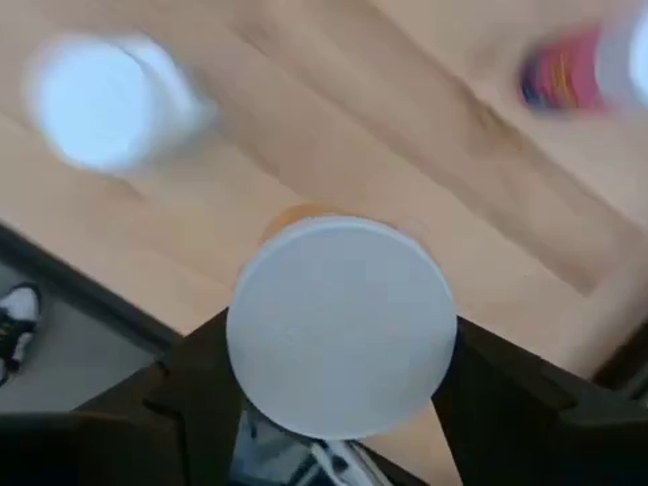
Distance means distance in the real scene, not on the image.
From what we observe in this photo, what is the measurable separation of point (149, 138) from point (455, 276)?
0.17 meters

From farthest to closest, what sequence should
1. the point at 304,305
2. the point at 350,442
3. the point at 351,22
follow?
the point at 350,442 → the point at 351,22 → the point at 304,305

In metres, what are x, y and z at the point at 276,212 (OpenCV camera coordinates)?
(-0.025, -0.016, 0.229)

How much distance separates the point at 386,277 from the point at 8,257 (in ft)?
0.75

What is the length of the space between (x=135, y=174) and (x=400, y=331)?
0.600ft

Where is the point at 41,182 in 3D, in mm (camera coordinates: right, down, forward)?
(-145, -31, 217)

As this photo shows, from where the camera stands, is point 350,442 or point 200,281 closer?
point 200,281

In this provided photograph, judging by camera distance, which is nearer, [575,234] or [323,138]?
[323,138]

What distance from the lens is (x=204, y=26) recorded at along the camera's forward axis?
0.20m

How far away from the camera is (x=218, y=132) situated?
0.22 meters

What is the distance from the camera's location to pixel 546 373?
72mm

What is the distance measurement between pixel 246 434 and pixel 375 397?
192mm

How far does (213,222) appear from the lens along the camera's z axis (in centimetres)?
22.8

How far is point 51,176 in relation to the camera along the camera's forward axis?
216 millimetres

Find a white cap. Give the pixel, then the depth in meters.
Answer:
[340, 331], 0.082 meters

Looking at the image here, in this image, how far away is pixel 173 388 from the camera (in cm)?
6.3

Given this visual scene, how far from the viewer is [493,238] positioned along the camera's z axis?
0.24 meters

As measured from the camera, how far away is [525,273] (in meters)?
0.25
